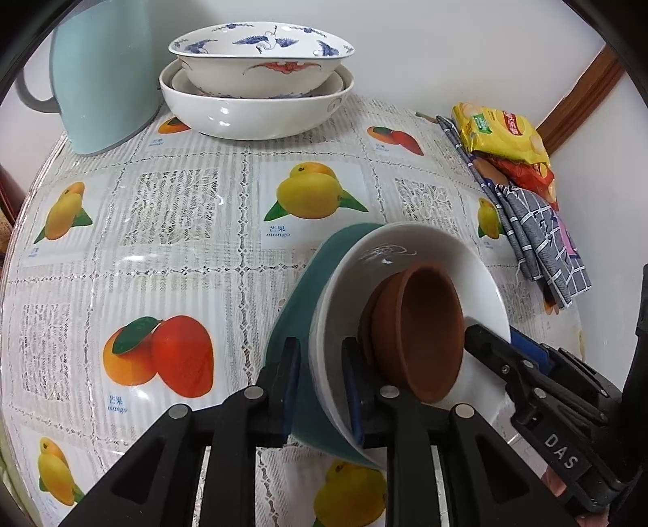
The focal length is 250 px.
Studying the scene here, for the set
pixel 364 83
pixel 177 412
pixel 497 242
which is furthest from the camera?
pixel 364 83

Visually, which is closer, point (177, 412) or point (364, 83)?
point (177, 412)

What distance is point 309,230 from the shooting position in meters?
0.185

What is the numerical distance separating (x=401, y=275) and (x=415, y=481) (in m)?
0.080

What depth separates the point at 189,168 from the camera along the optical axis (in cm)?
18.1

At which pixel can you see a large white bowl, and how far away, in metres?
[251,113], 0.147 metres

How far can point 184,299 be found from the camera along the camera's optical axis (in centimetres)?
14.7

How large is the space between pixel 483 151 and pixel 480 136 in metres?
0.029

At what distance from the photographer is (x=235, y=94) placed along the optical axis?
15.2 centimetres

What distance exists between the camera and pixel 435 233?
117 mm

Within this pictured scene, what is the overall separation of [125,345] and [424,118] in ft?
1.626

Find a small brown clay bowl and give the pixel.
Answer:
(421, 328)

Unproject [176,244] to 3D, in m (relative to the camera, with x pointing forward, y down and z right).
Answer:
(0.157, -0.027, -0.103)

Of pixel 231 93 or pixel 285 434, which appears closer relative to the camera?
pixel 285 434

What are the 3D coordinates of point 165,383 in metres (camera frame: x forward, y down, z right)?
(0.125, 0.063, -0.097)

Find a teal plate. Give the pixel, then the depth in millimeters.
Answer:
(299,292), 135 millimeters

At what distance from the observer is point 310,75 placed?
152 millimetres

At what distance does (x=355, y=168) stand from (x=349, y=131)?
7.0 cm

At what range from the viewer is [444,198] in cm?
25.1

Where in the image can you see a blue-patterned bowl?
(259, 53)

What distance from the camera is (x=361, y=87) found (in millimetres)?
301
